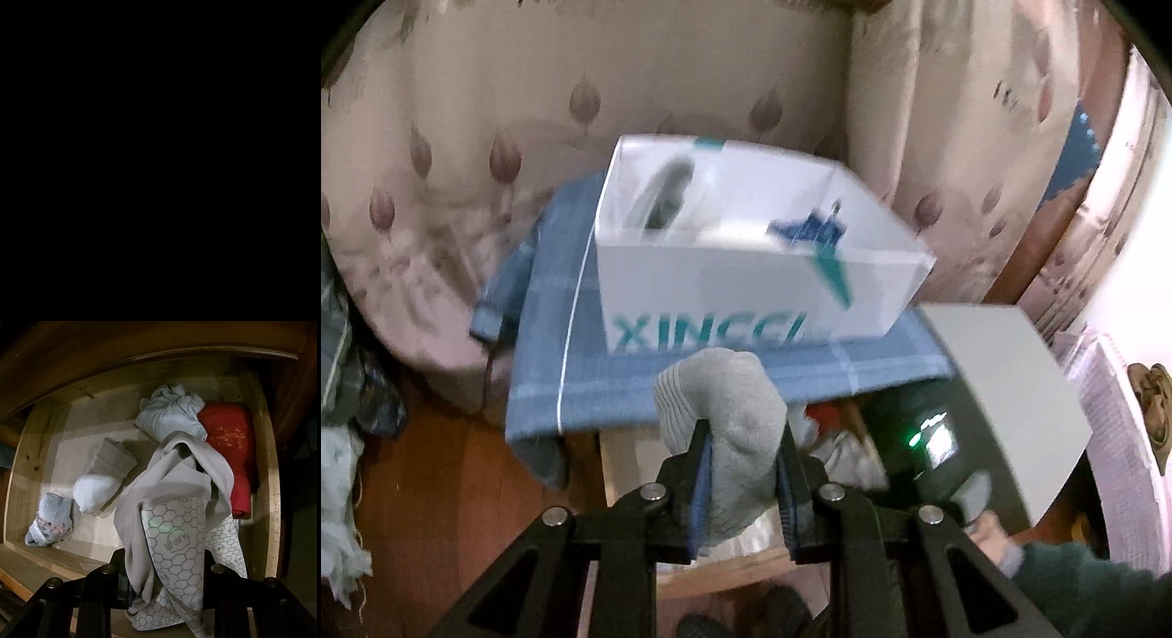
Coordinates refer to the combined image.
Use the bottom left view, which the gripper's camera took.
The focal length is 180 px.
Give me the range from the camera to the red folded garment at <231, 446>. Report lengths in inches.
6.5 inches
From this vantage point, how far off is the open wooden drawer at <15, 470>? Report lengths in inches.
9.3 inches
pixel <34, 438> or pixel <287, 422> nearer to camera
Pixel <287, 422>
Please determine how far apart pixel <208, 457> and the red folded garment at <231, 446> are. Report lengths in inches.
3.2 inches
